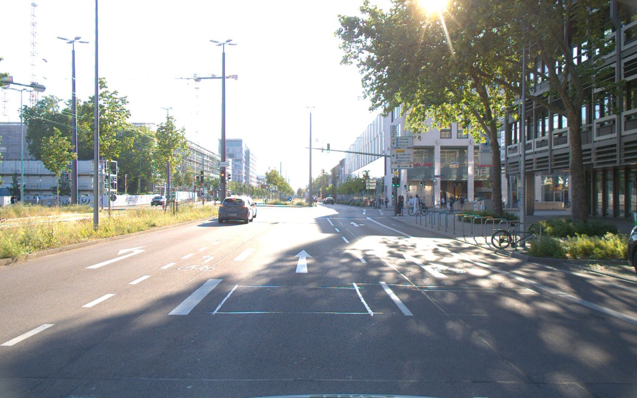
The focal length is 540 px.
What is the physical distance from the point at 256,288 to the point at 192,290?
3.56ft

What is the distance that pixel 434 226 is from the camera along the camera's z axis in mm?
31173

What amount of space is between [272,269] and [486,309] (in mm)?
5220

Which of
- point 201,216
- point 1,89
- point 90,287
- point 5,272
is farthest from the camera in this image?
point 201,216

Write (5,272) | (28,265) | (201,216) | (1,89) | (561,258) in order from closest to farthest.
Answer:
(5,272)
(28,265)
(1,89)
(561,258)
(201,216)

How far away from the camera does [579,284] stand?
421 inches

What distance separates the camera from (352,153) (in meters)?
48.2

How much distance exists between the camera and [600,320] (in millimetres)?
7254

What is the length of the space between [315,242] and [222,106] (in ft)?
102

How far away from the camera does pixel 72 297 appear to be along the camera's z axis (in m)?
8.20

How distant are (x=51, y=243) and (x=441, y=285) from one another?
33.3 ft

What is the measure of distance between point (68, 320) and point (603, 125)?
102 ft

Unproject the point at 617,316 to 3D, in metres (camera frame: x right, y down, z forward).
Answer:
(4.18, 1.64, 7.61)

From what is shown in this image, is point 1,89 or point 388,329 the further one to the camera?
point 1,89

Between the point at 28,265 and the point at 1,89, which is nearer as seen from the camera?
the point at 28,265

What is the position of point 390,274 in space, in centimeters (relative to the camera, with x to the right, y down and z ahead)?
(139, 157, 1122)

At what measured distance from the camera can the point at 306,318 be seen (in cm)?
706

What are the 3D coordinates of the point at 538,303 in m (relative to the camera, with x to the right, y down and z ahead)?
(3.43, 1.64, 8.55)

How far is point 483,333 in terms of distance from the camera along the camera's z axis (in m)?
6.43

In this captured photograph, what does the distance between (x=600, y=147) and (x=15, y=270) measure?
28.7 metres

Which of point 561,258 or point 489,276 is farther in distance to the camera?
point 561,258

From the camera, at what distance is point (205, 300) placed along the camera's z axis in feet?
26.4

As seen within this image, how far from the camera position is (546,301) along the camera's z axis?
8.70 m
